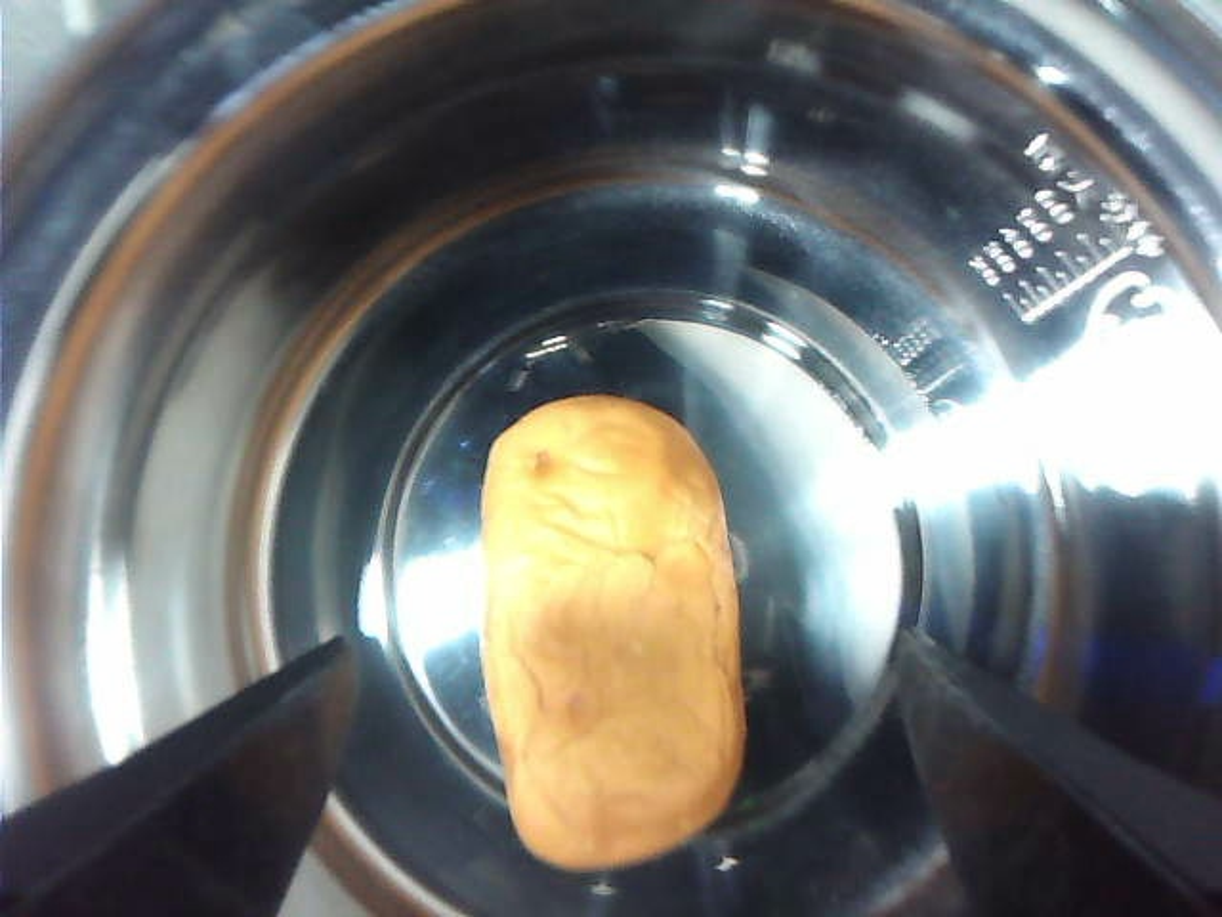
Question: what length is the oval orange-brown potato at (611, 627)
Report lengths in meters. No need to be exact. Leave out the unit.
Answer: 0.08

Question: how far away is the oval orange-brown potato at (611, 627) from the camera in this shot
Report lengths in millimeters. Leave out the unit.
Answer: 150

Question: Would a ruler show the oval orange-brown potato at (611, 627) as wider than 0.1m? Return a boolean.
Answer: False

